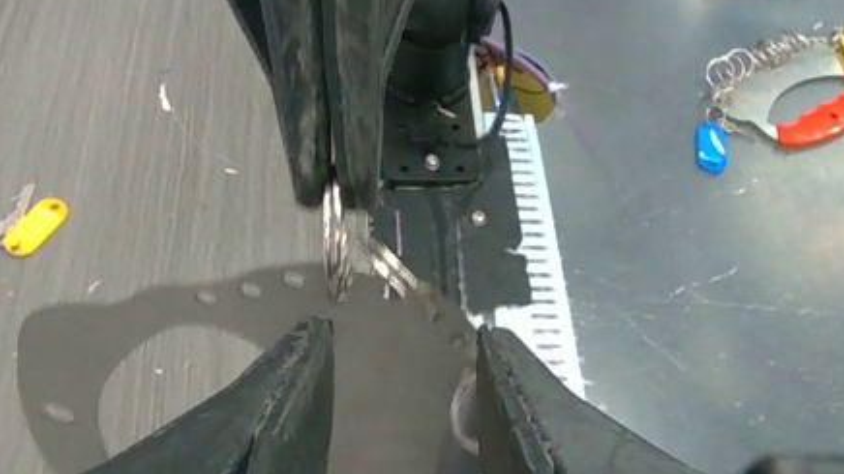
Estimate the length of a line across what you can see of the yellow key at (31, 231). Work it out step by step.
Physical size ≈ 4.7 cm
Endpoints: (10, 253), (60, 202)
Size in the image = √((60 - 10)² + (253 - 202)²) = 71 px
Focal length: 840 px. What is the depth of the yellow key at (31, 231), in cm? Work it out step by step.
Depth = focal length · physical size / size in the image = 840 · 4.7 / 71 = 55.6 cm
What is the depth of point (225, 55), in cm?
66.4
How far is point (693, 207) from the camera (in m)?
0.60
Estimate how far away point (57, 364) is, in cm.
49.9
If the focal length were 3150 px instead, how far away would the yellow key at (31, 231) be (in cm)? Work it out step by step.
Depth = focal length · physical size / size in the image = 3150 · 4.7 / 71 = 208.5 cm
